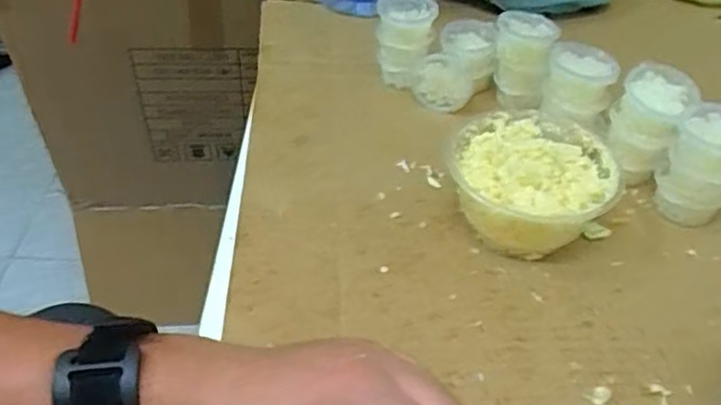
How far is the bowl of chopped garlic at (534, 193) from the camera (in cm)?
43.8
